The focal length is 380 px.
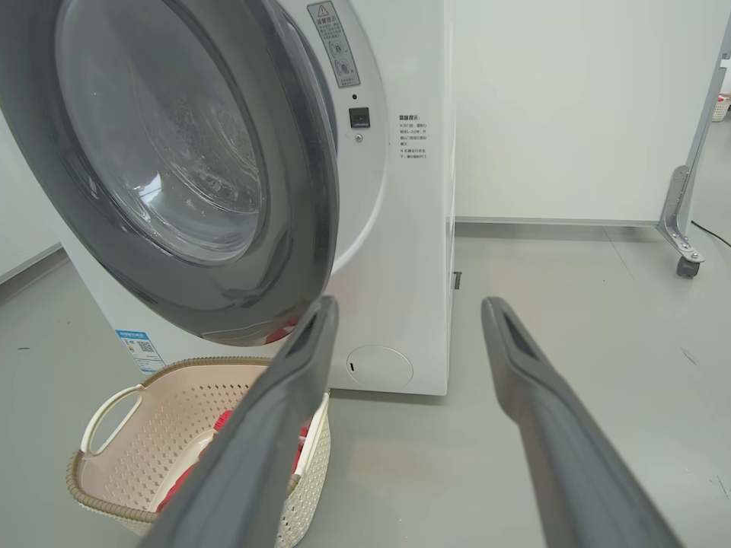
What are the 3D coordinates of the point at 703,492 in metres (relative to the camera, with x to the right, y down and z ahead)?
(0.433, 0.282, 0.430)

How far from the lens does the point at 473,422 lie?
562 millimetres

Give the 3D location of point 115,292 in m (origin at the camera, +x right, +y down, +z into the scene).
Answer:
(-0.381, 0.029, 0.591)

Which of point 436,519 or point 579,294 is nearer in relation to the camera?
point 436,519

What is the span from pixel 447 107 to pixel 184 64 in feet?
0.930

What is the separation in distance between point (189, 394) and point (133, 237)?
23.7 cm

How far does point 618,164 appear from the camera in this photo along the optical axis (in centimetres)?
84.4

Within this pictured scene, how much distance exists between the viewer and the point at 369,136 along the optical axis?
39.4 centimetres

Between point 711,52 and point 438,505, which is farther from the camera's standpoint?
point 711,52

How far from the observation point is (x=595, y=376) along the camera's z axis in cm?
61.0

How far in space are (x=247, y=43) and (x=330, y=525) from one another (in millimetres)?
515

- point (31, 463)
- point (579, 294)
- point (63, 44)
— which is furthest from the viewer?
point (579, 294)

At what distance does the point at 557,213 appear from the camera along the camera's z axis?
3.135ft

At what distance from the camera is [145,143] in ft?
1.590

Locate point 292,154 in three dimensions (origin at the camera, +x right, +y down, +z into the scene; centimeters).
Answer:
(-5.2, -8.4, 26.8)

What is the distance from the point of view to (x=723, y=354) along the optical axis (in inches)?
23.91

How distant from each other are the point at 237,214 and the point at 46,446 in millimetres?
520

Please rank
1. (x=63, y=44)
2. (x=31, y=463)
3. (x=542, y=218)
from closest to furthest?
1. (x=63, y=44)
2. (x=31, y=463)
3. (x=542, y=218)

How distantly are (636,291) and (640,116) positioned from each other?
39.4 cm

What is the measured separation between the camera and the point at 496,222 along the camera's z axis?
1022mm

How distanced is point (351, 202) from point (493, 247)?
67.6cm

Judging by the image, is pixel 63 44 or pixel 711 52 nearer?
pixel 63 44

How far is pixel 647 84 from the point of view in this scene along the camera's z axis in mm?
736
